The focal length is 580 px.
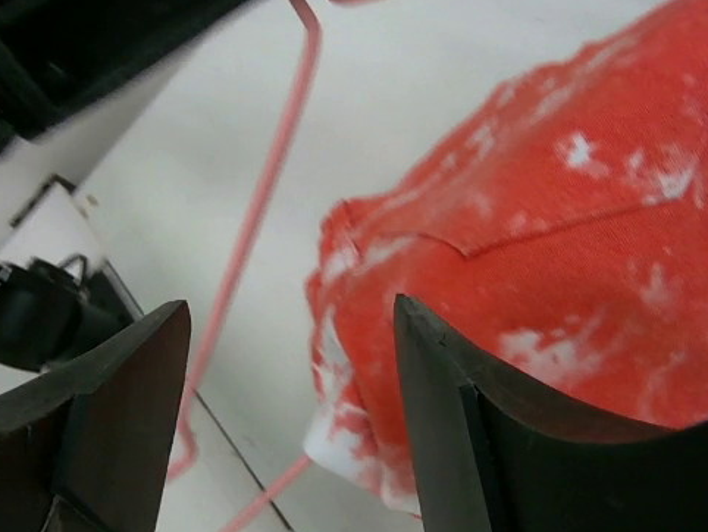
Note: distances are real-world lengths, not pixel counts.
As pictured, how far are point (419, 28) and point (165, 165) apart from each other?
314mm

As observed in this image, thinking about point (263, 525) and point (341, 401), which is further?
point (263, 525)

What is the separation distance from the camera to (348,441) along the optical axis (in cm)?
21.4

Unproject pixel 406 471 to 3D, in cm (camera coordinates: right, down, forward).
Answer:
(1.7, 7.0, 20.3)

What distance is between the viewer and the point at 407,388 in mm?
135

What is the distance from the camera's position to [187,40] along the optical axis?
0.13 metres

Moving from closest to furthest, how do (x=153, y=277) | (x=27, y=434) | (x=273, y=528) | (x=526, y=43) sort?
(x=27, y=434)
(x=273, y=528)
(x=526, y=43)
(x=153, y=277)

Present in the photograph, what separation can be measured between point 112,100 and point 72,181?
123 mm

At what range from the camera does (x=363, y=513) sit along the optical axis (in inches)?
15.09

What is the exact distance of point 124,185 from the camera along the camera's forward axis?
2.184 feet

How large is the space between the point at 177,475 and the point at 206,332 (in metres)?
0.12

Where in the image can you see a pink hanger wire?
(268, 177)

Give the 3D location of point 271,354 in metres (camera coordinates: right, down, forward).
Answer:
(-0.067, 0.071, 0.468)

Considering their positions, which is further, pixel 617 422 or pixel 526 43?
pixel 526 43

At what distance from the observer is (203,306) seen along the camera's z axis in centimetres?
52.6

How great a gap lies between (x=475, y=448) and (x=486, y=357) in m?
0.03

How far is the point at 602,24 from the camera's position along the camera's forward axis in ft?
1.48

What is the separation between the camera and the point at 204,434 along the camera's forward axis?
46.4 cm
